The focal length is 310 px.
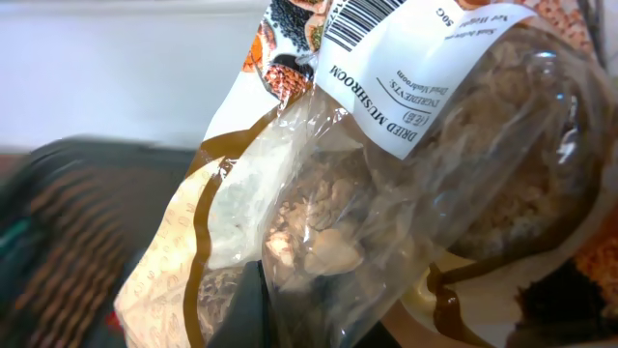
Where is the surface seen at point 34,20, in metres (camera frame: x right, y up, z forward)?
(-0.464, 0.259, 0.531)

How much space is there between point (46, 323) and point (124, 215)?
0.555 ft

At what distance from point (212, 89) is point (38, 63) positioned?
1.153 ft

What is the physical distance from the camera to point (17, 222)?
38.5cm

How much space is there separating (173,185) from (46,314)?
241 millimetres

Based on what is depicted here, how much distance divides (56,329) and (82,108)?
0.459 meters

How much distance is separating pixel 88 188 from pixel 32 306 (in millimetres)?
164

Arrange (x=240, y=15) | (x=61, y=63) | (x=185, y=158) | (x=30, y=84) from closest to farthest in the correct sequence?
(x=185, y=158)
(x=240, y=15)
(x=61, y=63)
(x=30, y=84)

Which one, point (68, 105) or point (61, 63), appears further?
point (68, 105)

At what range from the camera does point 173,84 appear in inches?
23.20

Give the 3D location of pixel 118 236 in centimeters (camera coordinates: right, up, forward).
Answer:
(-31.0, -10.5, 51.4)

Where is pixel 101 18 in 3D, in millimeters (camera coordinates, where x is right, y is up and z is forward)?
(-333, 250, 505)

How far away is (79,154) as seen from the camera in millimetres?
419

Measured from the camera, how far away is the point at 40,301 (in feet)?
1.358

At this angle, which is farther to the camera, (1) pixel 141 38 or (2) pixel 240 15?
(1) pixel 141 38

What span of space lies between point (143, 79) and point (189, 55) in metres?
0.125

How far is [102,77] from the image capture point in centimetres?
60.3

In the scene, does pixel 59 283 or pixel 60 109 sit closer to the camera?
pixel 59 283

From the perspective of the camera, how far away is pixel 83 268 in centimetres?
46.3

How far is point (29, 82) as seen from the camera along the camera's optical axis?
2.118 feet

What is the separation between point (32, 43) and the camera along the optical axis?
22.37 inches

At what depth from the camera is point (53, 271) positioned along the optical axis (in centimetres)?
42.6

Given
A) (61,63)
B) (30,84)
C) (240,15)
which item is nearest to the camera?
(240,15)
